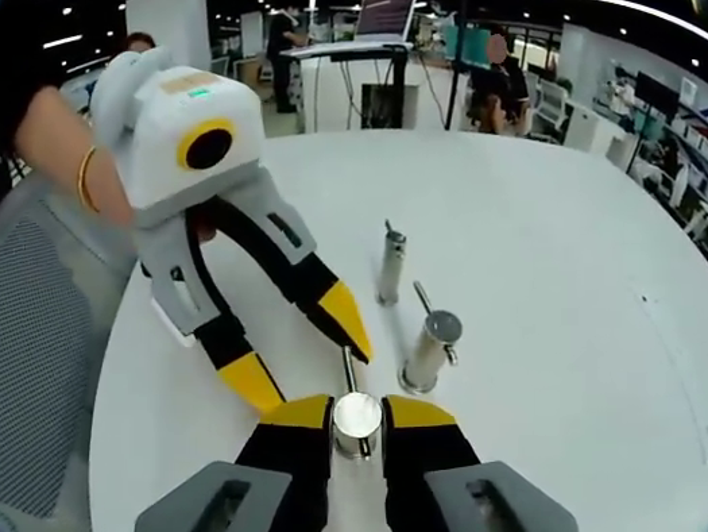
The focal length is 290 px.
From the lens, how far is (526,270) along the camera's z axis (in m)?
0.246

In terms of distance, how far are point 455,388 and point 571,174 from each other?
1.800 feet

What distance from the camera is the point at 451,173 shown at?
0.382m

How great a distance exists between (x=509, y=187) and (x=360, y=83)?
1756 mm

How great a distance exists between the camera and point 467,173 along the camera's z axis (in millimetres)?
385

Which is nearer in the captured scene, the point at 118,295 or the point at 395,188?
the point at 118,295

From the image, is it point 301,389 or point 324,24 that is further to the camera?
point 324,24

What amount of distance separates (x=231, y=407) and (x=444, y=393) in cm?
13.8

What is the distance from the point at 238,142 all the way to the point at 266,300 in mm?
136

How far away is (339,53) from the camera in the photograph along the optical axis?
458 millimetres

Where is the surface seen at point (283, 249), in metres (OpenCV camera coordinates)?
(-0.037, -0.009, 0.149)

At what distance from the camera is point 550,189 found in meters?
0.381

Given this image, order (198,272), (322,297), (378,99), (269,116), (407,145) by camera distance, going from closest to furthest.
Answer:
(198,272), (322,297), (407,145), (378,99), (269,116)

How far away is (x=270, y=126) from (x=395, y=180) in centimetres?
289.4

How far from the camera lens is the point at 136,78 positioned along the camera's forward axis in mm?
76

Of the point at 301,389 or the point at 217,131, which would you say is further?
the point at 301,389

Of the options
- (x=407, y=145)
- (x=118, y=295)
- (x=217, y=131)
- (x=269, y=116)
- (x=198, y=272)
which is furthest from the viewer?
(x=269, y=116)

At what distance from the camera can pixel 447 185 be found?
1.165ft

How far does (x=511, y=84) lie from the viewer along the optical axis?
64.48 inches

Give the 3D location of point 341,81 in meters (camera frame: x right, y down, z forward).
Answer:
(-0.068, -1.215, 1.600)

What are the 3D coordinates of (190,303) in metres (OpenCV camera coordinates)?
(-0.076, 0.017, 0.117)

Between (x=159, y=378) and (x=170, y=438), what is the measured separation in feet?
0.155

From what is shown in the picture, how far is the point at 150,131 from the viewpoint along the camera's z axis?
3.08 inches
